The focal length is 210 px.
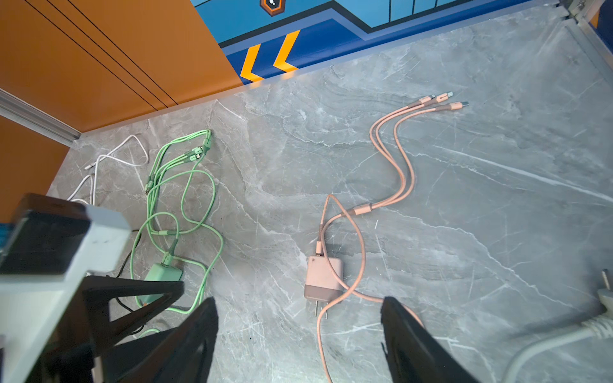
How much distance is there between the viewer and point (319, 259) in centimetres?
25.8

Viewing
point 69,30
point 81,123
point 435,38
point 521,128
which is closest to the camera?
point 521,128

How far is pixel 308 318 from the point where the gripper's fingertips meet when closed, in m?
0.19

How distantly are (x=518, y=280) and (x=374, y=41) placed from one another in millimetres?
411

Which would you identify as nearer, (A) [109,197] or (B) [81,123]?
(A) [109,197]

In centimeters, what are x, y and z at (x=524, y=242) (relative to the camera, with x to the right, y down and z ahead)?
(23.4, 5.4, 22.3)

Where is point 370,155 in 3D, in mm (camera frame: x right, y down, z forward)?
(104, -43, 316)

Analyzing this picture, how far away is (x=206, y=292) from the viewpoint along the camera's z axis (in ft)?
1.04

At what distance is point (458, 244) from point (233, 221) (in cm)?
30.6

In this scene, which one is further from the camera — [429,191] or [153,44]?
[153,44]

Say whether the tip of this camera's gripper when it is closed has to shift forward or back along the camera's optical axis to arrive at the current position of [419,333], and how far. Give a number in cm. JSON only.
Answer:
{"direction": "back", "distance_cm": 2.3}

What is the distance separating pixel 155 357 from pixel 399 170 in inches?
11.70

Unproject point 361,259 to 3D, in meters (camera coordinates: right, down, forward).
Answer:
(0.076, 0.083, 0.267)

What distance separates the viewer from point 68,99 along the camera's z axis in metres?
0.57

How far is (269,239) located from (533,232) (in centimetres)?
30.5

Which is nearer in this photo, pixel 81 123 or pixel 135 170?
pixel 135 170

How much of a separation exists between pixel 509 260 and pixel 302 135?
11.89 inches

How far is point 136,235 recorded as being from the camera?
1.334ft

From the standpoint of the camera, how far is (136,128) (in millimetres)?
552

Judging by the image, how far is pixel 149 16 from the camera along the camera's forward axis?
0.39m

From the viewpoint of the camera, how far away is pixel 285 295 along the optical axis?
0.28m

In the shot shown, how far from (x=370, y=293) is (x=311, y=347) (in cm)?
9.0

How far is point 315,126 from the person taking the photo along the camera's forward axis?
37.0cm

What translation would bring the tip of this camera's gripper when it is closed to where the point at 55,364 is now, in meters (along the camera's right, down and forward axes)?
(-0.141, 0.044, 0.028)

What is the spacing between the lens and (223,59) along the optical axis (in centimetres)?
46.0

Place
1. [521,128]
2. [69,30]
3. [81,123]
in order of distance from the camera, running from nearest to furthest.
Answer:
1. [521,128]
2. [69,30]
3. [81,123]

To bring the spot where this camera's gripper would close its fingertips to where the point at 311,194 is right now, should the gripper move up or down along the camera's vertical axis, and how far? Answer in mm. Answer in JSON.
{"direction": "up", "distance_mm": 40}
